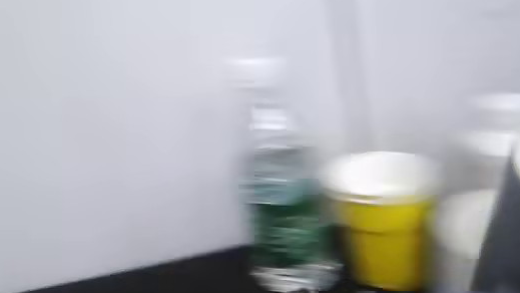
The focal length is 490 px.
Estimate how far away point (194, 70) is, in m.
0.369
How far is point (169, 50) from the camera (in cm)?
35.9
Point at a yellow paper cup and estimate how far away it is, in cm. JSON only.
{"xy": [384, 203], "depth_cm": 31.6}
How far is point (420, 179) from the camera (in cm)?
34.1
